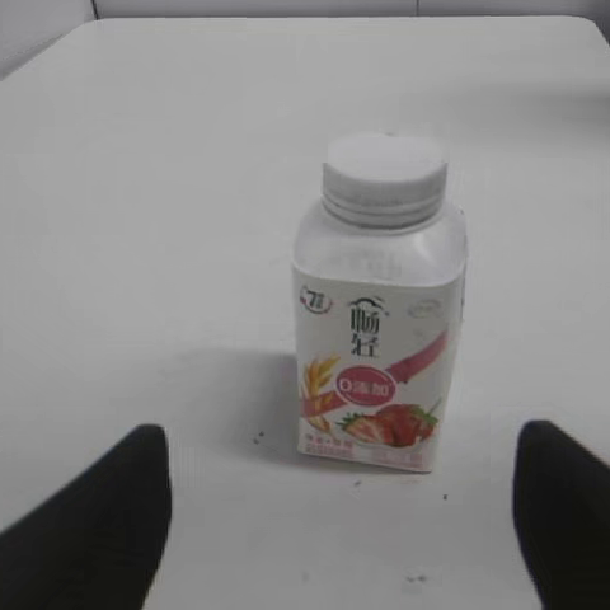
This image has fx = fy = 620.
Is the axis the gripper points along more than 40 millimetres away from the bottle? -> No.
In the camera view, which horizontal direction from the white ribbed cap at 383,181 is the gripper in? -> left
